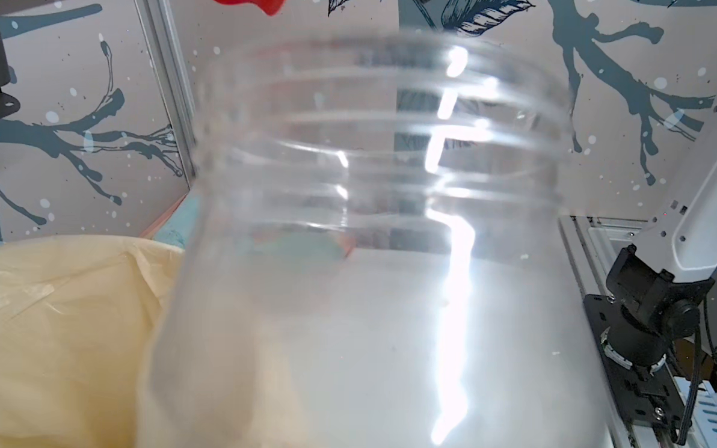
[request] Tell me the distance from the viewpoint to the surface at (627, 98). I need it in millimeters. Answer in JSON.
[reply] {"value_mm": 679}
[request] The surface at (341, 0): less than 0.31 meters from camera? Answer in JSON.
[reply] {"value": false}
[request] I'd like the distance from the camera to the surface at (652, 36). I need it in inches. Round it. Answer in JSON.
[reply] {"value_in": 25}
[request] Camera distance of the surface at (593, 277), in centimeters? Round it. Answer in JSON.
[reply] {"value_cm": 65}
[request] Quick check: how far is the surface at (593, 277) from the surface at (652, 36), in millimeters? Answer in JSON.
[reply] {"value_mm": 342}
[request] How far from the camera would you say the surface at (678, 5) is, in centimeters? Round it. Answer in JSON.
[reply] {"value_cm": 61}
